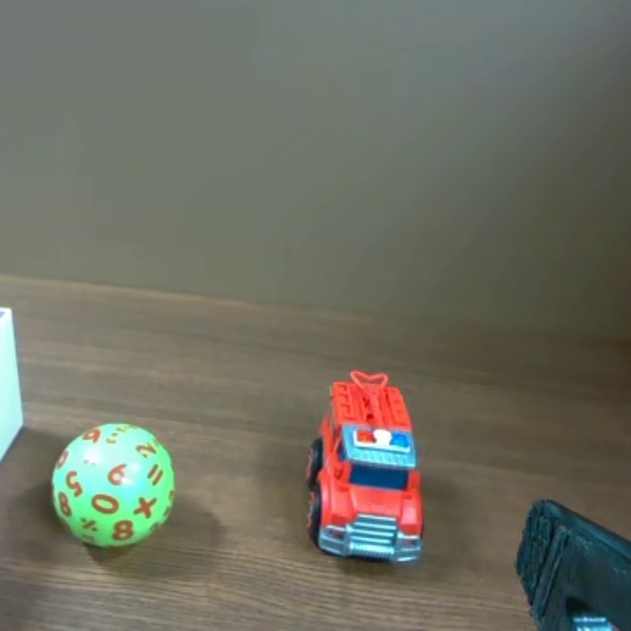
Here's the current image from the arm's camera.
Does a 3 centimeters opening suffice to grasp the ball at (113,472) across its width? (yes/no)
no

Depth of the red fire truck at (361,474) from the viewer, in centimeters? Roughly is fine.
30 centimeters

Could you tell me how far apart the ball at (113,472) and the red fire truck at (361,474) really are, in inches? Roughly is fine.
5 inches

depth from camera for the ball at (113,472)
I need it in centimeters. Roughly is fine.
28 centimeters

